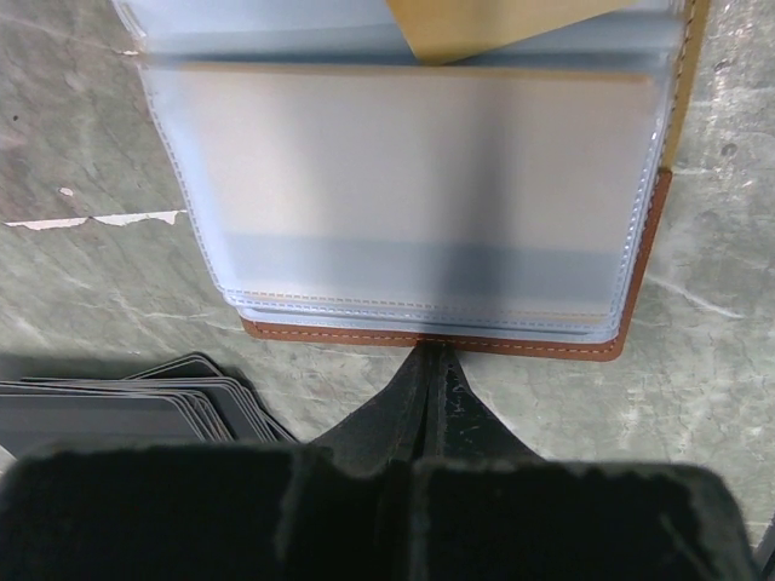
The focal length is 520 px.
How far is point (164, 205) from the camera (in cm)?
12.8
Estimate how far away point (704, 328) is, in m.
0.134
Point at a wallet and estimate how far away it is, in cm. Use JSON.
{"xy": [422, 148], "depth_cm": 9.8}
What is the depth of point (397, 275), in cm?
11.7
